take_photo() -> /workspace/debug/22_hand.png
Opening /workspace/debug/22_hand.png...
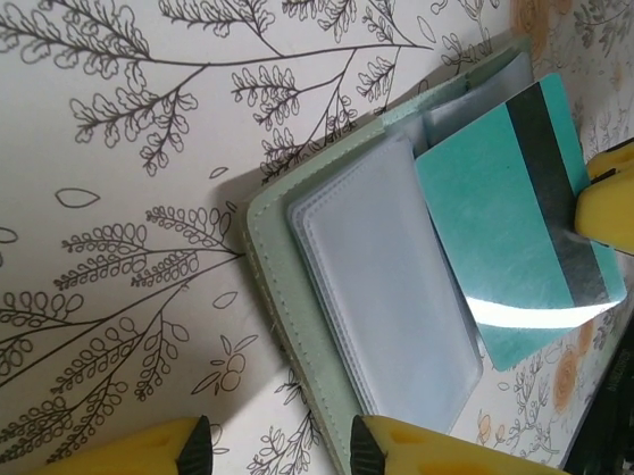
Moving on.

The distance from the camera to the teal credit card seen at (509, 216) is 14.0 cm.
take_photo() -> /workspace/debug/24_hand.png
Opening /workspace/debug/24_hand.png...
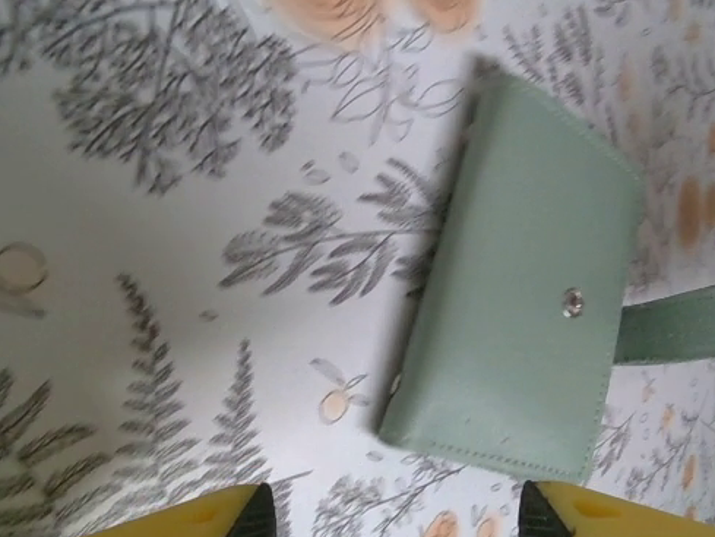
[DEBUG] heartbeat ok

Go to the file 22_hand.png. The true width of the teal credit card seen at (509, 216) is 4.6 cm.
